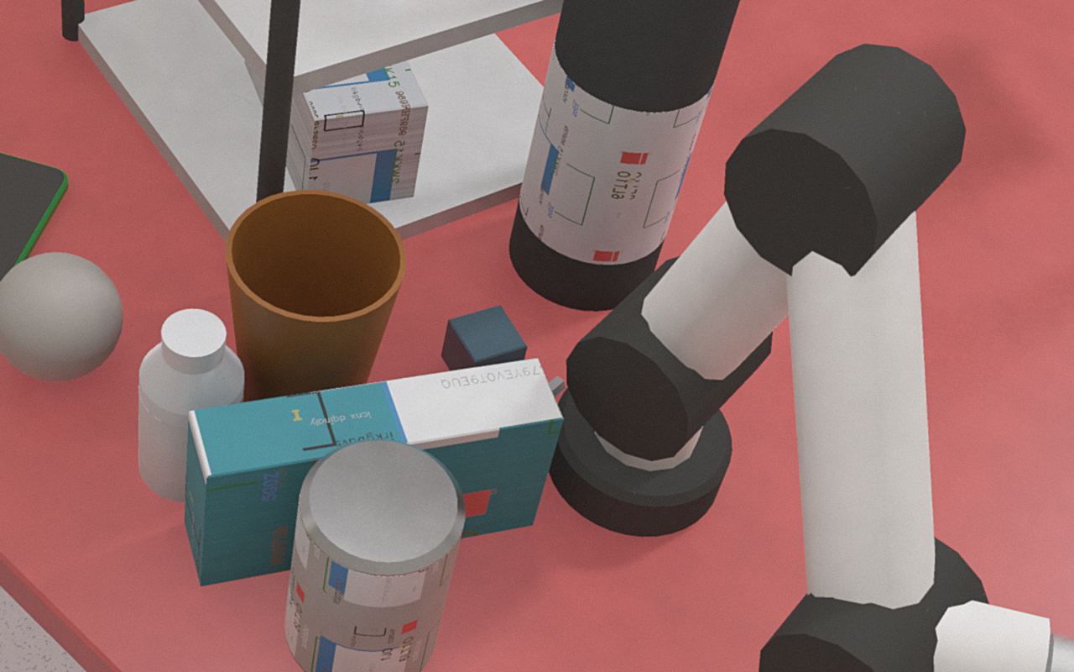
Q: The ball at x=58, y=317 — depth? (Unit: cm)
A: 90.9
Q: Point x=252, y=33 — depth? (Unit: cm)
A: 92.5
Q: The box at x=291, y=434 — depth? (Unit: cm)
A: 84.5
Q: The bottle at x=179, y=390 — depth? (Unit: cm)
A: 86.3
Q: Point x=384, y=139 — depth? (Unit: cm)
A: 102.5
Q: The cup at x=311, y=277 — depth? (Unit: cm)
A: 95.4
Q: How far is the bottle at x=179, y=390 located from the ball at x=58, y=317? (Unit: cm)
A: 9.1
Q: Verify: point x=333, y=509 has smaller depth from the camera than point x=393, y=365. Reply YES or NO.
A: YES
